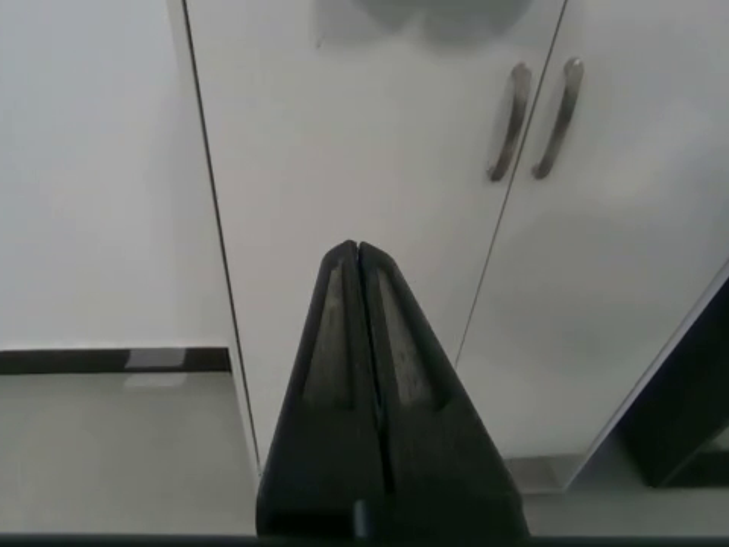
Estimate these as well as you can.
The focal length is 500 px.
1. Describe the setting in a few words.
Indoors, facing a cabinet on a pale floor
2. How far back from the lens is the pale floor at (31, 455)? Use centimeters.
That's 61.9 centimeters.
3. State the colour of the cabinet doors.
The cabinet doors are white.
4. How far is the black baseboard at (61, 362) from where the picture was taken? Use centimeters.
It's roughly 69.2 centimeters from the lens.
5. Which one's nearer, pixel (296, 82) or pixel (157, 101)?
Closer: pixel (296, 82)
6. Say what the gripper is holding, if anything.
Nothing; its fingers are closed and empty
